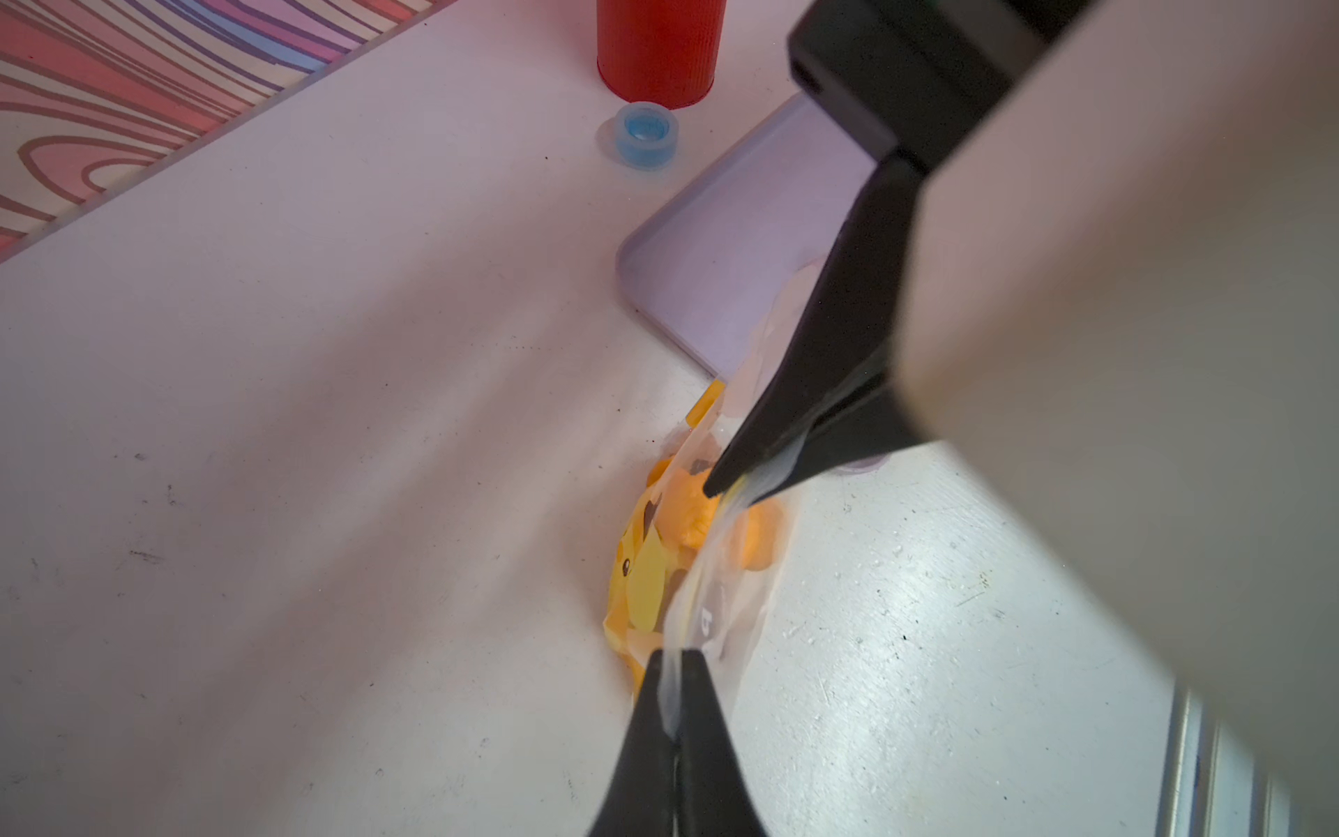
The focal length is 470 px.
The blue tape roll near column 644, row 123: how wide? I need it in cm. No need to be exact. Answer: 5
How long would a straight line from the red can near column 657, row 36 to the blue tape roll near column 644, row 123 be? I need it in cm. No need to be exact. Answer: 6
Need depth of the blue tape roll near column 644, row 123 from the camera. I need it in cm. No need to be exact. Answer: 38
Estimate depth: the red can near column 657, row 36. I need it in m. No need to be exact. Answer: 0.37
